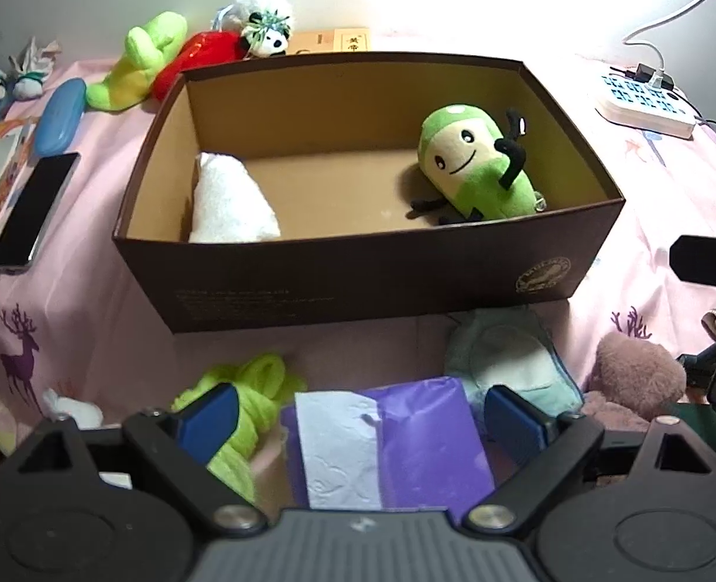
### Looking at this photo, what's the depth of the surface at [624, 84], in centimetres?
50.6

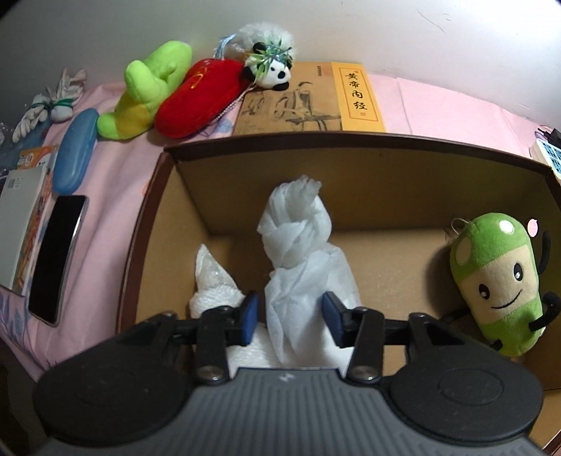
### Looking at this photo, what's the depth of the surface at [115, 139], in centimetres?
31.4

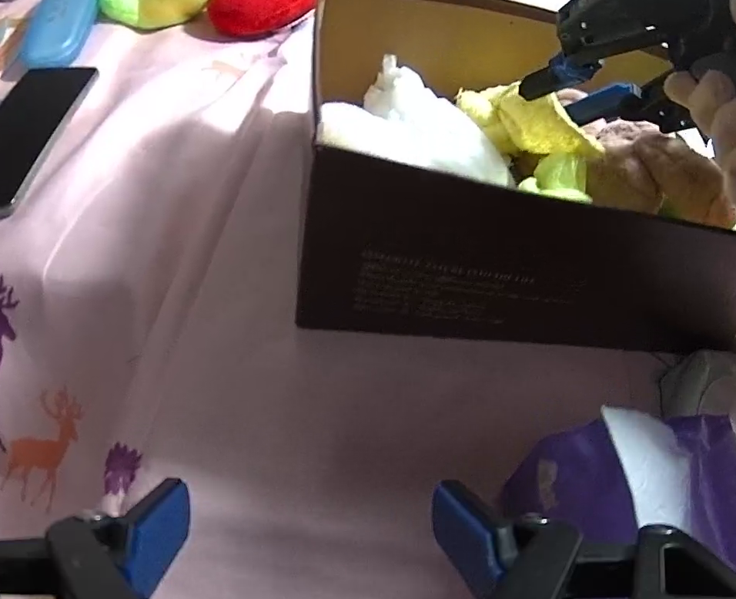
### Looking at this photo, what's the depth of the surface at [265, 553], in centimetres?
21.1

